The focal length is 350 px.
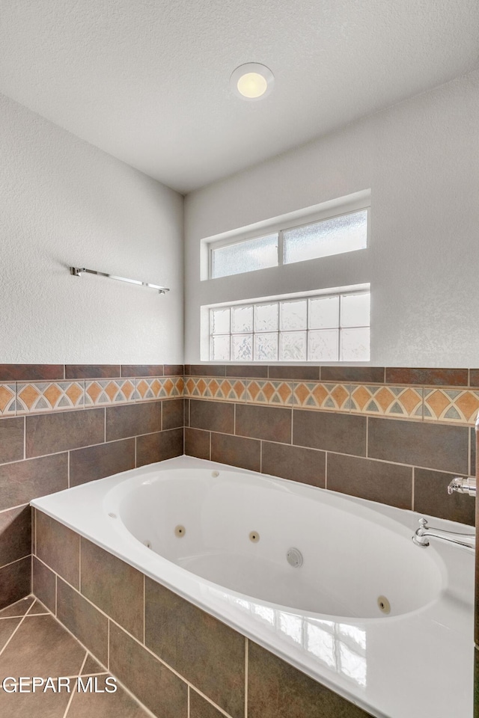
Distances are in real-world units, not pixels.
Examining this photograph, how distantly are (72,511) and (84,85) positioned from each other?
2004mm

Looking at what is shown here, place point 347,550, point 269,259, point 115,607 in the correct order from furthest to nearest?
point 269,259, point 347,550, point 115,607

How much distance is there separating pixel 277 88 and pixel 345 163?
1.72ft

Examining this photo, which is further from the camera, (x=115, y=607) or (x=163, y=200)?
(x=163, y=200)

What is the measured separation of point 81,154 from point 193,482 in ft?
6.78

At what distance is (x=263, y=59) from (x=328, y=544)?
7.33 ft

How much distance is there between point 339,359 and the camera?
81.2 inches

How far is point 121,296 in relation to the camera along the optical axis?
224 centimetres

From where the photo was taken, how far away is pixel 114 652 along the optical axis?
1342 mm

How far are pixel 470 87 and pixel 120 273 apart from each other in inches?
79.6

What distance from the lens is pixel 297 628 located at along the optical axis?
37.4 inches

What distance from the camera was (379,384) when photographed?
1.80 meters

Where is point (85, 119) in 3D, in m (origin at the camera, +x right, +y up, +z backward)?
(-0.81, 1.27, -1.86)

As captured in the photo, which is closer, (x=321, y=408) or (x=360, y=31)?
(x=360, y=31)

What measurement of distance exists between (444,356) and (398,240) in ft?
2.02

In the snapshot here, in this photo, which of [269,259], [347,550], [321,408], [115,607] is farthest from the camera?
[269,259]

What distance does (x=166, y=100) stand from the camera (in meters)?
1.73

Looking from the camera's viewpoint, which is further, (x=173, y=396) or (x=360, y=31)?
(x=173, y=396)

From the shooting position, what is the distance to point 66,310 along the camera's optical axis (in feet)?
6.42

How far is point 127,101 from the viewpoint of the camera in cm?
173

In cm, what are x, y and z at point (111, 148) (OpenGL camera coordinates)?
(-77, 127, -211)

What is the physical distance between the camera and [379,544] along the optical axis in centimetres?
155

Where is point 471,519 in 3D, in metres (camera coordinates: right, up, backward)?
(1.02, -0.71, -1.54)
